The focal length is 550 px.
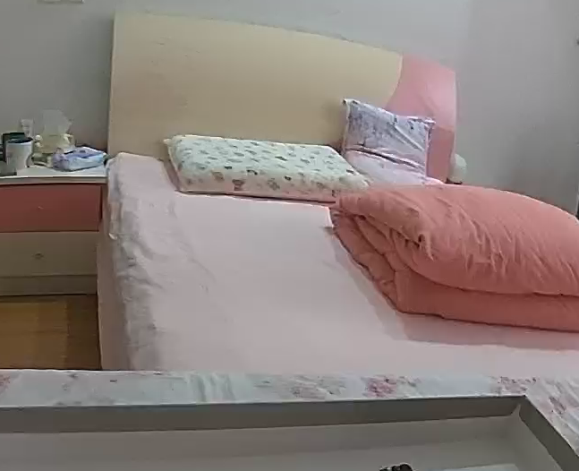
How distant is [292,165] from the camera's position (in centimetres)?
190.6

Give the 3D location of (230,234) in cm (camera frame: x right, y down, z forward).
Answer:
(-15.6, -0.4, 146.5)

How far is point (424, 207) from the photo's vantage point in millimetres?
1287

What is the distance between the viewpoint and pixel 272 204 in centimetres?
175.9

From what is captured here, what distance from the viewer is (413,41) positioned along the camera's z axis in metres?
2.352

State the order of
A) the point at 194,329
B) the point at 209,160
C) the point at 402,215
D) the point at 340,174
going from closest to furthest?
the point at 194,329 < the point at 402,215 < the point at 209,160 < the point at 340,174

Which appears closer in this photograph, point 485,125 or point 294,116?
point 294,116

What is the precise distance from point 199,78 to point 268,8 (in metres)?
0.420

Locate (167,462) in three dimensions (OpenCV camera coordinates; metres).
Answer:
(-0.057, 0.108, 0.242)

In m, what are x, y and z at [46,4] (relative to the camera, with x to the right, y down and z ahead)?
(-0.845, -0.925, 1.823)

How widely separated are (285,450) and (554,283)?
1.188m

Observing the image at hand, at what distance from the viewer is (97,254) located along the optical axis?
1742mm

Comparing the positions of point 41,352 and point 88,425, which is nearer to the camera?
point 88,425

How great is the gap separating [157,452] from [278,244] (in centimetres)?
122.3

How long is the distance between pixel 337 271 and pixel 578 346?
0.666m

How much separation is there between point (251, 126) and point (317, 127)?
0.903 ft

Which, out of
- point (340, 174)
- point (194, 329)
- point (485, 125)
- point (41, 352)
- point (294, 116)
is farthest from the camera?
point (485, 125)

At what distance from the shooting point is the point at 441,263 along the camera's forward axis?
1.163 metres

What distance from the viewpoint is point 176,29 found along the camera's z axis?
1.973 metres

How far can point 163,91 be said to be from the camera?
6.626ft

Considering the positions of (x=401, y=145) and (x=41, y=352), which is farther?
(x=401, y=145)

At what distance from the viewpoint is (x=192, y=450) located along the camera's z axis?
0.249 metres

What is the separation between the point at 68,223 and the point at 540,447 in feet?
5.695
